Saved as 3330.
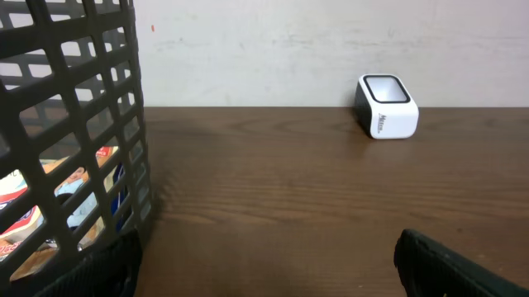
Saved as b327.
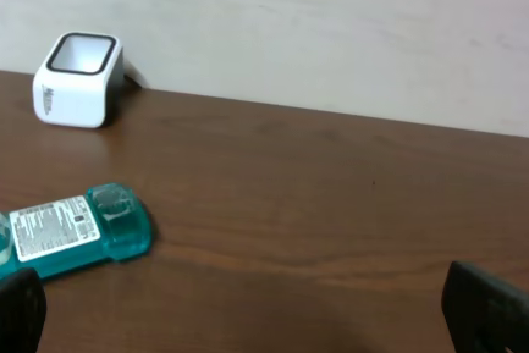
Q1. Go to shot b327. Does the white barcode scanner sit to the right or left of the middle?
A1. left

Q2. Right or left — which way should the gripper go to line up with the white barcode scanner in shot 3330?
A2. right

